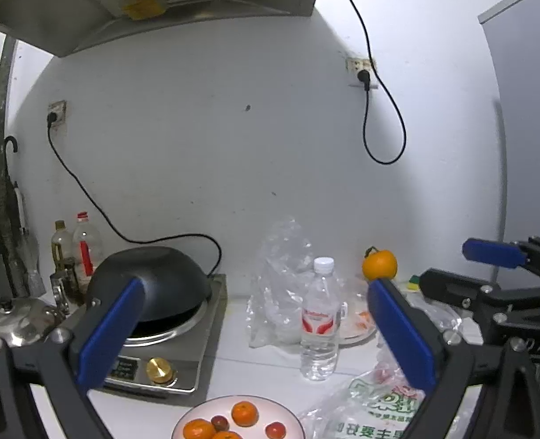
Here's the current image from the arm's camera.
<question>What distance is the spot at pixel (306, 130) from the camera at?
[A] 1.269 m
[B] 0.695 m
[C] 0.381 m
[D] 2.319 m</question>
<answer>B</answer>
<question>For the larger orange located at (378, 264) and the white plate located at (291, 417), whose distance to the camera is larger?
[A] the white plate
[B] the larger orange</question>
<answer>B</answer>
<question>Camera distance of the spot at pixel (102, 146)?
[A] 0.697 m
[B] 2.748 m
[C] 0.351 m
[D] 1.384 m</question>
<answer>A</answer>
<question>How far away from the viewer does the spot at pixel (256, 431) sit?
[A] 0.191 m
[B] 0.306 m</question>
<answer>B</answer>
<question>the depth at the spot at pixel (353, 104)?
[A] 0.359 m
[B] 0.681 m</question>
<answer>B</answer>
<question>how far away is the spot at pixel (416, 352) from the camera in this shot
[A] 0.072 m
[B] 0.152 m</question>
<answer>A</answer>
